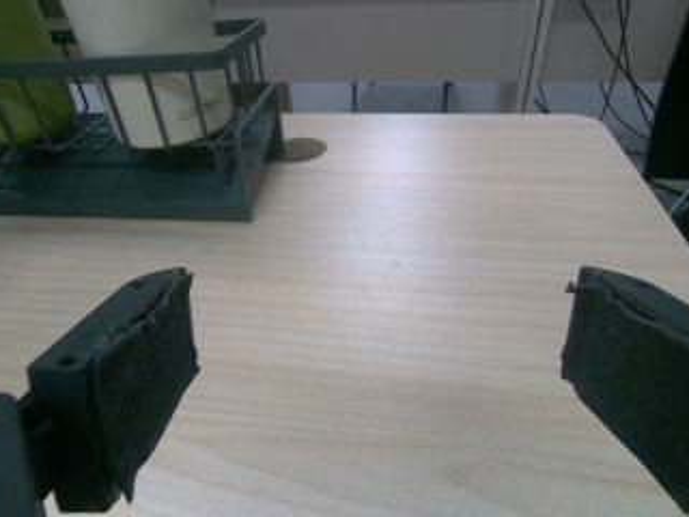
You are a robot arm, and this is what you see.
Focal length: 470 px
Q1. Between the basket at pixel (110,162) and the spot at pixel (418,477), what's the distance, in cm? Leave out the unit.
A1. 29.2

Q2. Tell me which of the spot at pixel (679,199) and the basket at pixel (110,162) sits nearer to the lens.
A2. basket at pixel (110,162)

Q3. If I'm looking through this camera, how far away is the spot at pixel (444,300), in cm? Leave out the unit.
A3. 23.4

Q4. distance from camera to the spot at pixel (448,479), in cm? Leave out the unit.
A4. 16.2

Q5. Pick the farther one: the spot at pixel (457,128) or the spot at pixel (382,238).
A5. spot at pixel (457,128)

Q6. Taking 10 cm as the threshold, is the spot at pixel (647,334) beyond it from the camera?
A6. No.

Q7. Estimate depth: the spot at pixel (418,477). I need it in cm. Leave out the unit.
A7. 16.2

